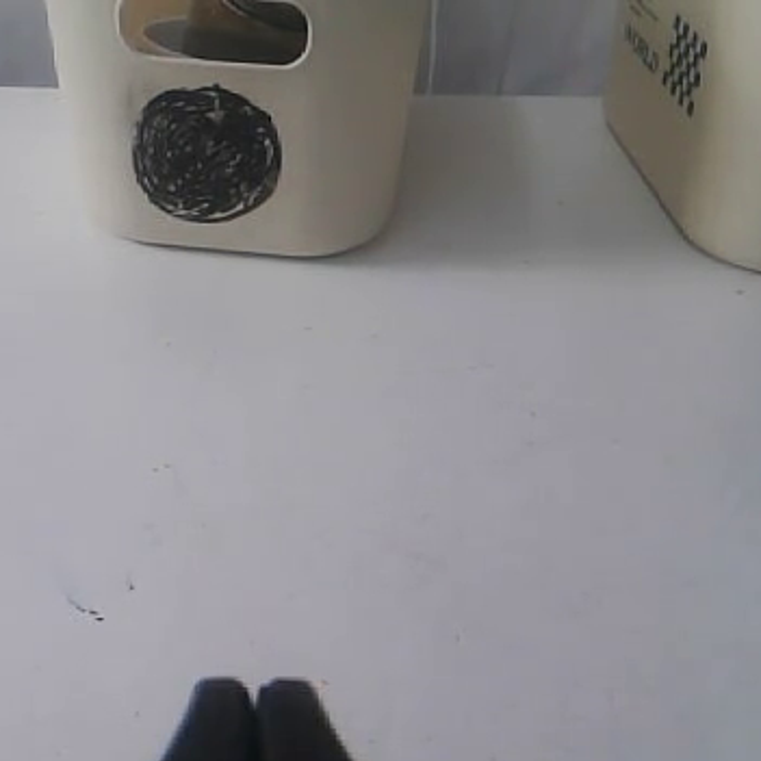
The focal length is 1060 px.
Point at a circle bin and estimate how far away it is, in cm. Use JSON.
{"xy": [226, 139], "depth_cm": 45.8}
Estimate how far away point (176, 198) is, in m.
0.481
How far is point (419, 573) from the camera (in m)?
0.344
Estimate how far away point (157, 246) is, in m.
0.515
